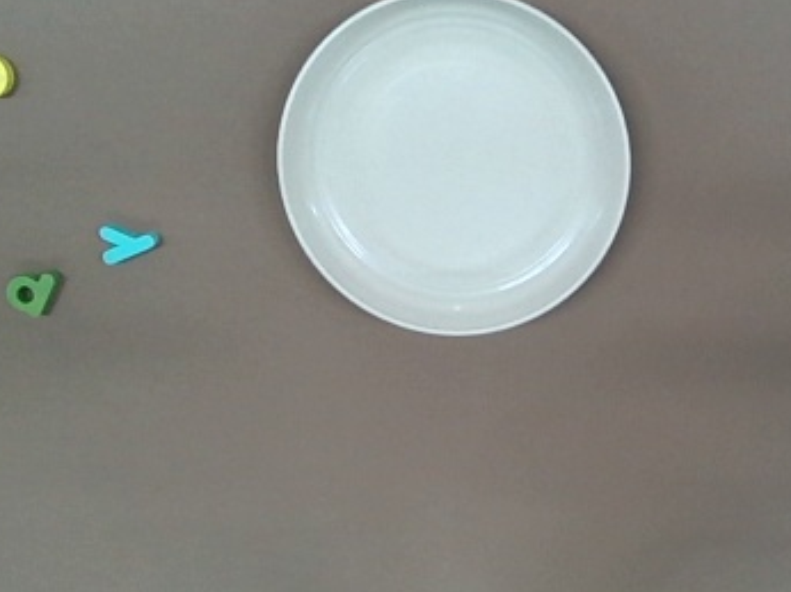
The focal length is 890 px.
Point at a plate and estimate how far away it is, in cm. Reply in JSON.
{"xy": [451, 152], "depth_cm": 51.4}
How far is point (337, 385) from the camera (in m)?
0.572
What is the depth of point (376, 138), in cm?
51.0
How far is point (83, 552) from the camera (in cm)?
61.9
